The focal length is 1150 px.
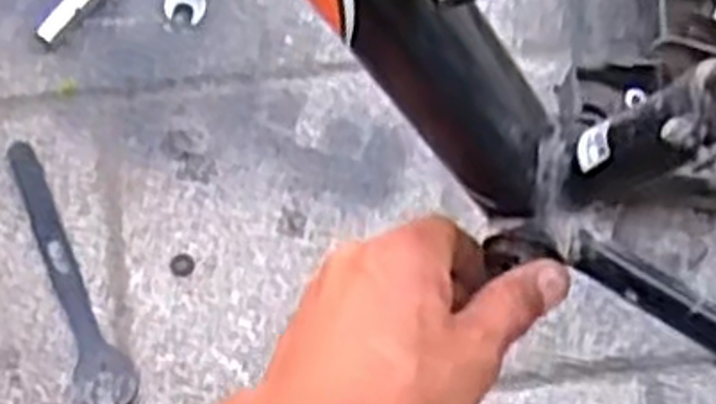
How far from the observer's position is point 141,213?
83.8 cm

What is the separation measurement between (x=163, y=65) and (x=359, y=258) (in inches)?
16.76

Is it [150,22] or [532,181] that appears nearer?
[532,181]

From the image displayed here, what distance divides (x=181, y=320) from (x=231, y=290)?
0.138 ft

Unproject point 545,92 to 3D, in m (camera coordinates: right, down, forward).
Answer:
(0.141, -0.083, 0.888)

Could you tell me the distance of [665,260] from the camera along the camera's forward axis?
57.5cm

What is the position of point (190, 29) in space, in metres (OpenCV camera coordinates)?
(-0.128, -0.132, 0.876)

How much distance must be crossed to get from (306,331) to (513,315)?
9.2 cm

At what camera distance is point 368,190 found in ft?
2.83

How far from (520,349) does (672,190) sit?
0.29 meters

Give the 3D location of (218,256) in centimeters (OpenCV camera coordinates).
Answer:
(-10.1, 4.0, 83.4)

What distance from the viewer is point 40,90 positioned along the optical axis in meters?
0.85

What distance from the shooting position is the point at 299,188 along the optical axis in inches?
33.73

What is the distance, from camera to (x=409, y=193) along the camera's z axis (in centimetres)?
86.4

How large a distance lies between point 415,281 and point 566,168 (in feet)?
0.32

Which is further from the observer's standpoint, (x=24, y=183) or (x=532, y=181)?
(x=24, y=183)

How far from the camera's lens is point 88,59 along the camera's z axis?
86.3cm

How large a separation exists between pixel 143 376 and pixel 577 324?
31.3cm

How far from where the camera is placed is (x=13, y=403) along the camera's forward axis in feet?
2.58

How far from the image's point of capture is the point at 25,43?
2.808 ft
